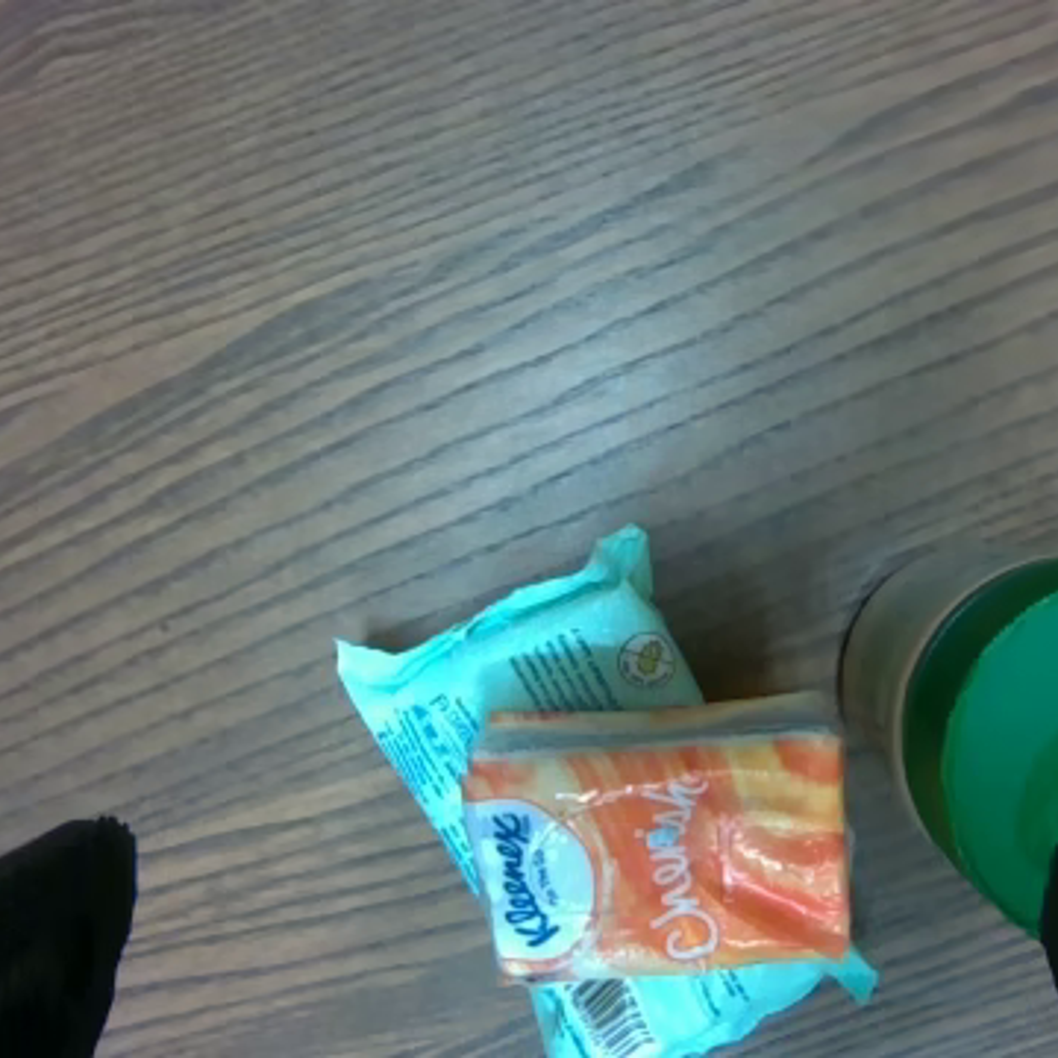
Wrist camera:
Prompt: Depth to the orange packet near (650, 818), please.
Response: 0.187 meters

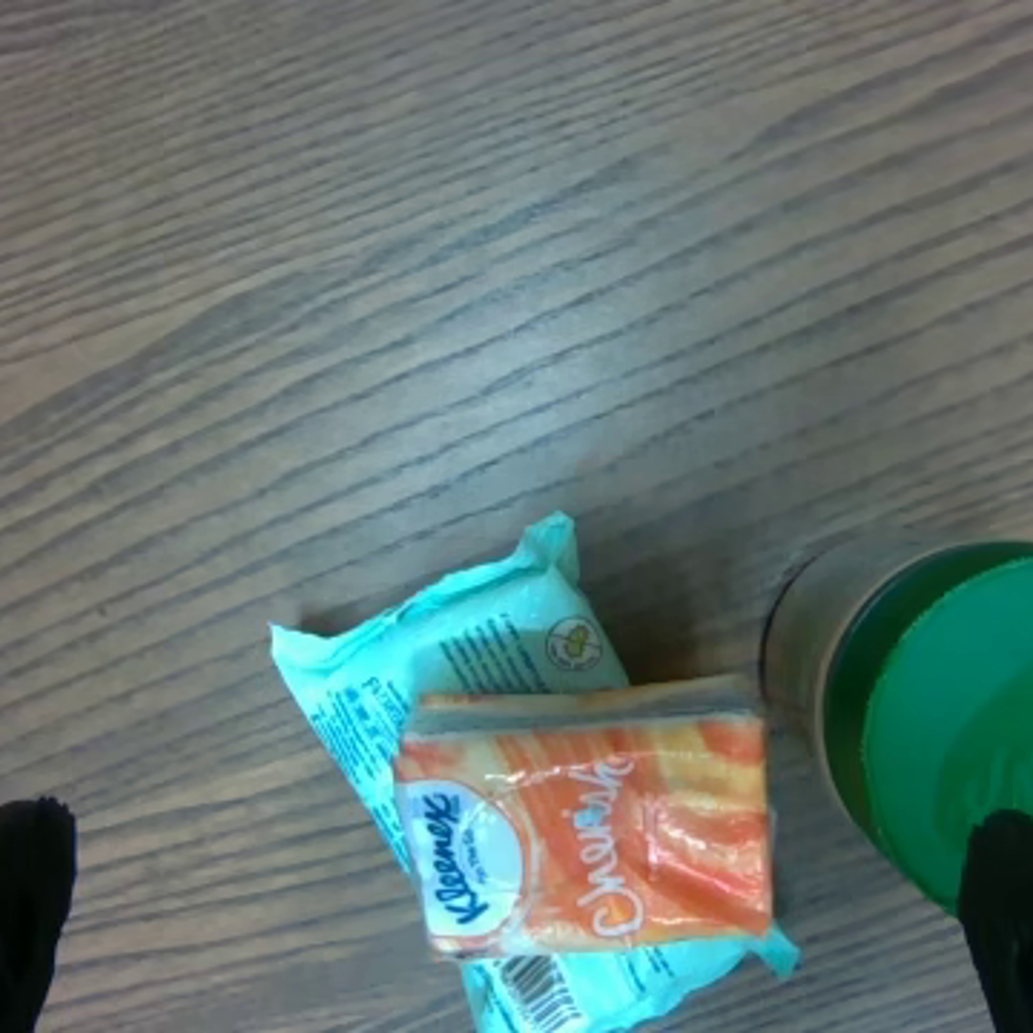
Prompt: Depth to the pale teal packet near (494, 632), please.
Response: 0.208 meters

